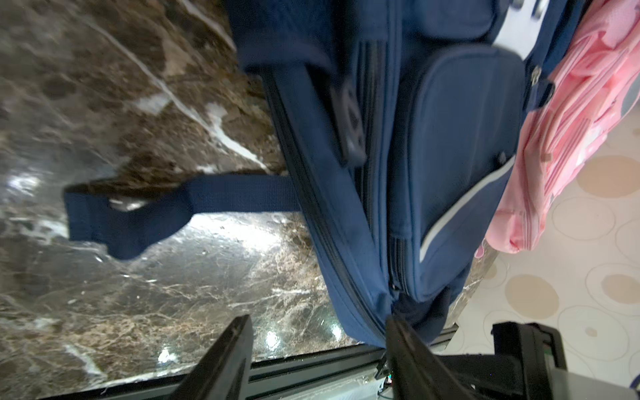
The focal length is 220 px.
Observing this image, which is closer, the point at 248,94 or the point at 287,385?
the point at 248,94

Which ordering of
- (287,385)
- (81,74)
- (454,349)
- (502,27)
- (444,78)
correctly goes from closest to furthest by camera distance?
(81,74)
(444,78)
(502,27)
(287,385)
(454,349)

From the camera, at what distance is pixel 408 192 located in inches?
5.20

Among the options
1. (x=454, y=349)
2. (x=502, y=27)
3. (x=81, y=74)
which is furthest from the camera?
(x=454, y=349)

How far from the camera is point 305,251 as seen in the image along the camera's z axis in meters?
0.209

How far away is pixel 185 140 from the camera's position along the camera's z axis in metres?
0.125

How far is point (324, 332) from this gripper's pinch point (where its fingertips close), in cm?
21.1

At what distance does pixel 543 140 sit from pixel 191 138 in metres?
0.412

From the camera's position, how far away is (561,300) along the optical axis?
1.834 feet

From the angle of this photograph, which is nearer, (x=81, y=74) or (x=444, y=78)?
(x=81, y=74)

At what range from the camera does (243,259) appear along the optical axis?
175mm

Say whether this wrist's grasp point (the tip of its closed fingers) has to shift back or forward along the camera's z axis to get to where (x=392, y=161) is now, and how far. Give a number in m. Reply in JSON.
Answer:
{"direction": "forward", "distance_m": 0.035}

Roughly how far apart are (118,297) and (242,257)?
0.075m

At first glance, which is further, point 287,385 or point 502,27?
point 287,385

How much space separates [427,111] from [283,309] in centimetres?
20.1

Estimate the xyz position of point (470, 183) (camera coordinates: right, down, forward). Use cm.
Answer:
(12.7, -1.2, 18.5)

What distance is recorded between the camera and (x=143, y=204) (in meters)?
0.125

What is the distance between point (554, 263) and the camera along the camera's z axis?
582 mm

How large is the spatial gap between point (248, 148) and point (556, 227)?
32.46 inches

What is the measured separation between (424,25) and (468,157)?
0.097 m

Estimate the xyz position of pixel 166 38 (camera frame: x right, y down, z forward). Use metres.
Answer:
(-0.071, -0.071, 0.105)

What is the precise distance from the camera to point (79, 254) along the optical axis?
11.8cm

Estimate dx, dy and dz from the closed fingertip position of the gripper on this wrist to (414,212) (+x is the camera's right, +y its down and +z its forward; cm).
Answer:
(5.9, -4.3, 4.1)

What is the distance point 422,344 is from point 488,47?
0.556 ft

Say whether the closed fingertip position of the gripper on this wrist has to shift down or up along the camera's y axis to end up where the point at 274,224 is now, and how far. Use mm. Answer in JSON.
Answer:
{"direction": "up", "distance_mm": 31}

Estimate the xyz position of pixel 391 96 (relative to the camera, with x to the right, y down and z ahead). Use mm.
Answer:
(36, -47, 110)

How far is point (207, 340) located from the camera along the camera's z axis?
0.185 m
